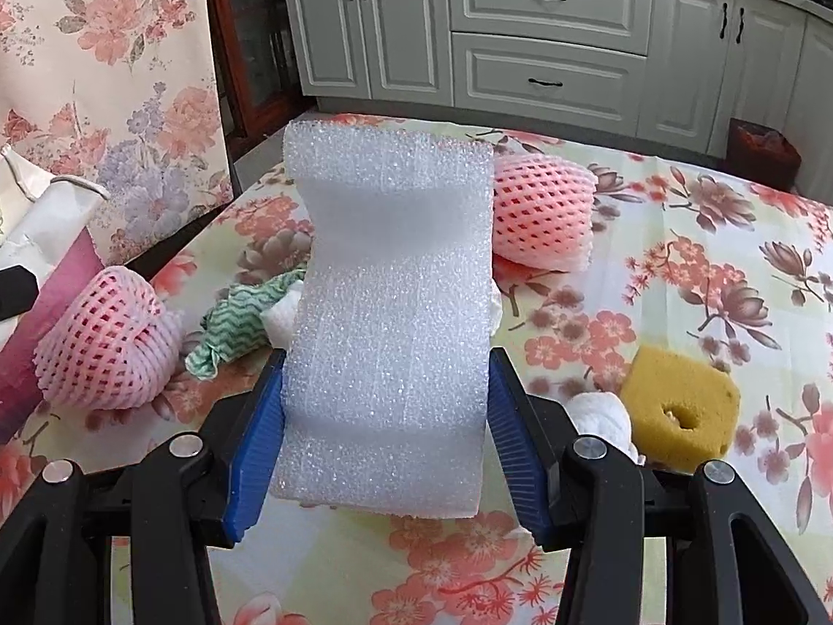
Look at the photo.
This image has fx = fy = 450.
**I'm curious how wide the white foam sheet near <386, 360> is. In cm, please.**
4.9

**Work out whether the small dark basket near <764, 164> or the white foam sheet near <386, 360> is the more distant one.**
small dark basket

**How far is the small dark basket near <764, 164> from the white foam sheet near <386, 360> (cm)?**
156.5

